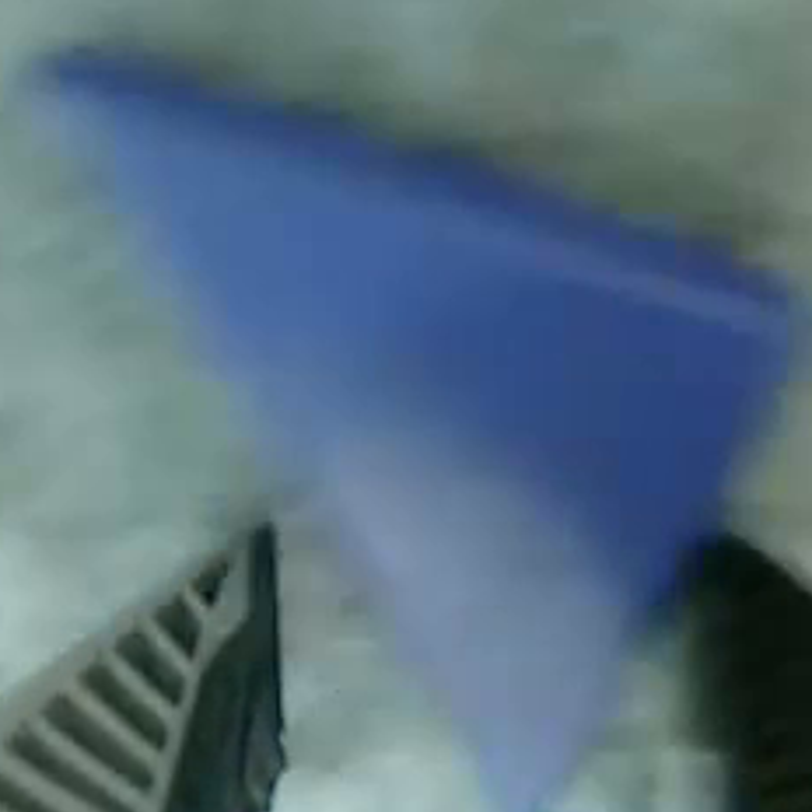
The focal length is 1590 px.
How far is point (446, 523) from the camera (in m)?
0.107
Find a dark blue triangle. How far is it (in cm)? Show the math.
Pixel: (516, 383)
Edge pixels: (277, 451), (638, 228)
Apparent span = sqrt((638 - 277)**2 + (451 - 228)**2) = 424 px
Physical span ~ 2.7 cm
Depth = focal length * physical span / apparent span = 1590 * 2.7 / 424 = 10.1 cm
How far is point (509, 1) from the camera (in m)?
0.096
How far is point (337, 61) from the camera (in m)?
0.097
